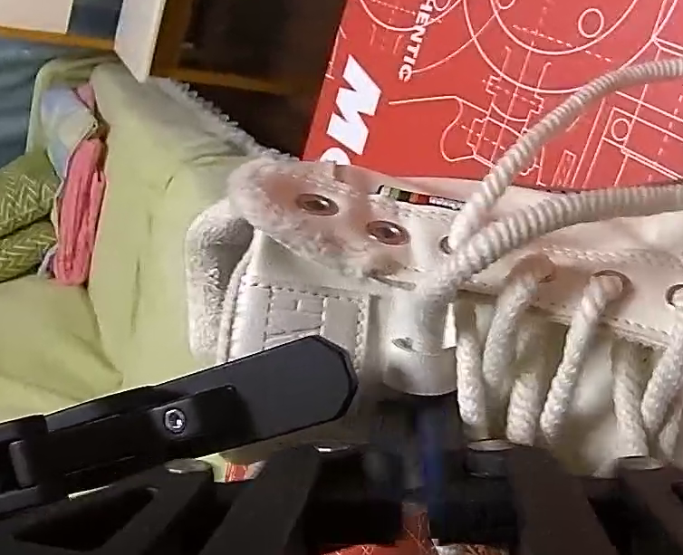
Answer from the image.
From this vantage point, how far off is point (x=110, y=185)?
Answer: about 1.65 m
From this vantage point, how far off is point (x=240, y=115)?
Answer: about 1.85 m
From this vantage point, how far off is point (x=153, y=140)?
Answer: about 1.45 m
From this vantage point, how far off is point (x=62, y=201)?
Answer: about 1.72 m
